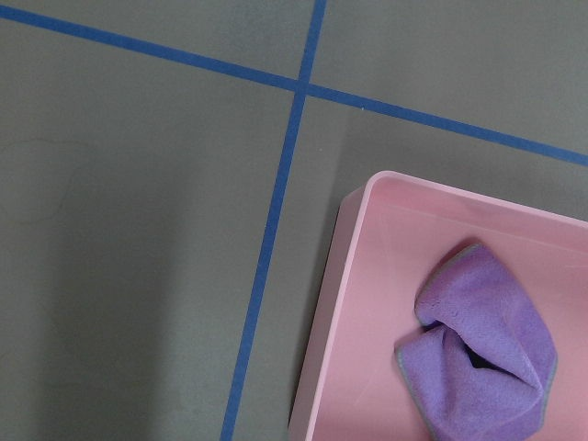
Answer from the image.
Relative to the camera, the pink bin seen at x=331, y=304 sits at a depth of 29.3 cm.
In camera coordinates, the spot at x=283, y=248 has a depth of 37.0 cm.
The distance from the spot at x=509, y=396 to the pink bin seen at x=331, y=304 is 16.4 cm.
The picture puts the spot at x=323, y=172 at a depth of 37.4 cm.
